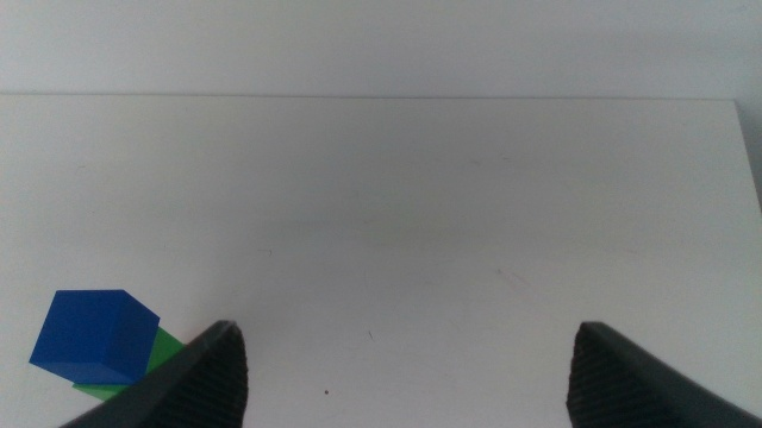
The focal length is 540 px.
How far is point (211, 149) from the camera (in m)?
0.639
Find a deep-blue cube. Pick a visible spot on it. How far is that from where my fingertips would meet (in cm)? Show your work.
Where the fingertips would meet: at (406, 361), depth ≈ 11.9 cm
Deep-blue cube: at (93, 345), depth ≈ 34.6 cm
Ahead = object depth − fingertip depth = 34.6 − 11.9 = 22.7 cm
Right of the fingertips ≈ -18.6 cm
Down from the fingertips ≈ 5.0 cm
Straight-line distance = √(ahead² + right² + down²) = √(22.7² + (-18.6)² + 5.0²) = 29.8 cm
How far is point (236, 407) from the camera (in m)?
0.112
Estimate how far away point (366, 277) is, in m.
0.507
